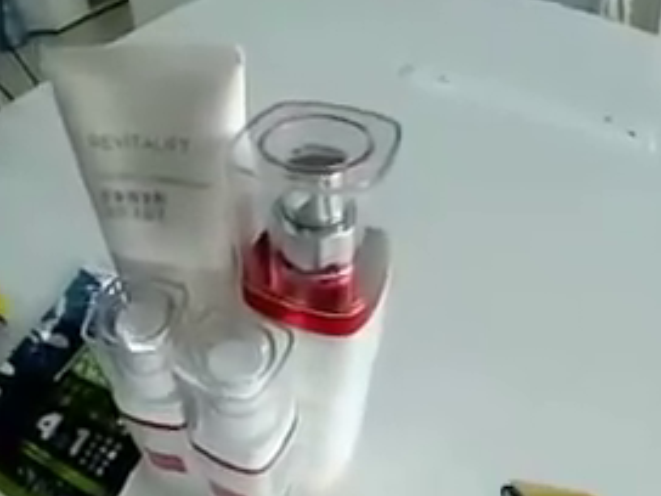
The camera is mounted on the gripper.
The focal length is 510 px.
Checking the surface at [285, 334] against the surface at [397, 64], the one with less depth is the surface at [285, 334].
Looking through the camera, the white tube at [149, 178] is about 13.3 centimeters away.
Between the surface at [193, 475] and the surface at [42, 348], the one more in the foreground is the surface at [193, 475].
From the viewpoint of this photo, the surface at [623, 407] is 24.9 centimeters away.
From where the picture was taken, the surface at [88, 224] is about 35.1 centimeters away.
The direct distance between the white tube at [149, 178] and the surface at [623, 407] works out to 27.0 centimeters.
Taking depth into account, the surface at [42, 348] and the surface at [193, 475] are 14.9 centimeters apart.
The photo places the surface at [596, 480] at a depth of 21.7 centimeters.
